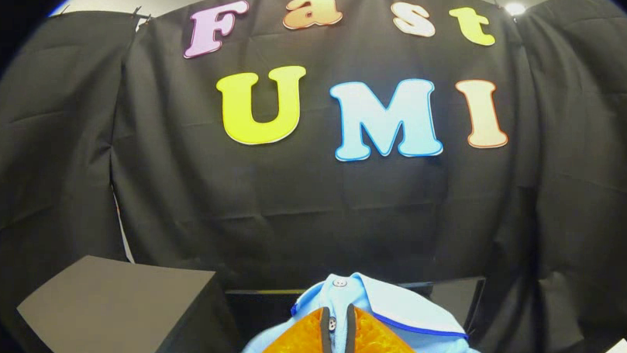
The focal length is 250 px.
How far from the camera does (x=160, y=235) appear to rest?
842mm

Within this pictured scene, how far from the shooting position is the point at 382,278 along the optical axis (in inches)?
32.22

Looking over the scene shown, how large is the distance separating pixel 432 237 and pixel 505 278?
0.440 meters

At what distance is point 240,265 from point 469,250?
857 millimetres

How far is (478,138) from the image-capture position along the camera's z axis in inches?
28.92

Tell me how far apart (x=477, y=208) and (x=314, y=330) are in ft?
2.835

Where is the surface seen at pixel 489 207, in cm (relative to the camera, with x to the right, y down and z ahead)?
(61.9, 10.7, 73.7)

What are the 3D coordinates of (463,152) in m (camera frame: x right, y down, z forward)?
(0.496, -0.108, 0.747)

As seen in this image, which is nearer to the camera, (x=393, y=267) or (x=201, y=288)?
(x=201, y=288)

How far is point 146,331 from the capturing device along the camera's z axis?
187 millimetres

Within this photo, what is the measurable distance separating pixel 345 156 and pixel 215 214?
0.517m

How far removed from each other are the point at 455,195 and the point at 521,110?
1.603 feet

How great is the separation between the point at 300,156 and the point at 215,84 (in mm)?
463

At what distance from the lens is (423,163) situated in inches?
30.40

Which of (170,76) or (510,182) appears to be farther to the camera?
(170,76)

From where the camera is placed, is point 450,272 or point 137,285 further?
point 450,272

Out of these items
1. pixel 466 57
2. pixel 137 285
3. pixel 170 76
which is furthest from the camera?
pixel 170 76

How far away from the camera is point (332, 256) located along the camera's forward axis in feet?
2.751

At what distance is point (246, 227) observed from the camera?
868mm

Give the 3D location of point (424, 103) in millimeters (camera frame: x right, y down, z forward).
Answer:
(357, -290, 760)

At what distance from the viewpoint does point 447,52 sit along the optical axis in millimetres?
738

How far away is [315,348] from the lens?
0.082 meters

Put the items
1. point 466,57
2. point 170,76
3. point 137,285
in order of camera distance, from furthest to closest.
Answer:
point 170,76 → point 466,57 → point 137,285
